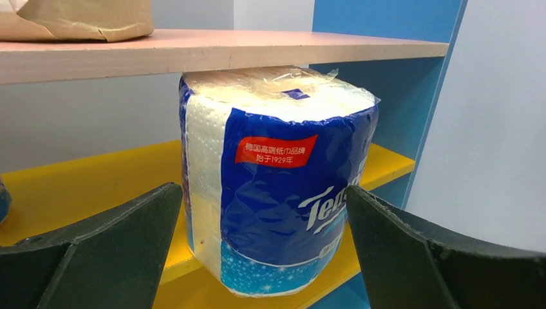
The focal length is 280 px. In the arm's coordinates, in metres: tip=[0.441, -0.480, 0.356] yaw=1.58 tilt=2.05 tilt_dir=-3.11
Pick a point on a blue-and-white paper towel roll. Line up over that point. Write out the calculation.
Blue-and-white paper towel roll: at (277, 122)
Going straight down, the gripper lands at: (261, 189)
Offset right in the picture ≈ 0.006 m
Offset up in the picture ≈ -0.024 m, after correcting for the viewing angle (in raw pixels, the point is above the landing spot)
Picture right, in the arm's axes = (cos(yaw), sin(yaw)) = (cos(1.58), sin(1.58)) = (-0.009, 1.000)
Picture up, in the arm's axes = (-sin(yaw), cos(yaw)) = (-1.000, -0.009)
Move = offset right · picture right + offset up · picture up = 0.006 · (-0.009, 1.000) + (-0.024) · (-1.000, -0.009) = (0.024, 0.006) m
New position = tip + move = (0.441, -0.480) + (0.024, 0.006) = (0.465, -0.474) m
Length of the move = √(0.024² + 0.006²) = 0.025 m
Lined up already (within 0.02 m)? 0.025 ≥ 0.02, so no
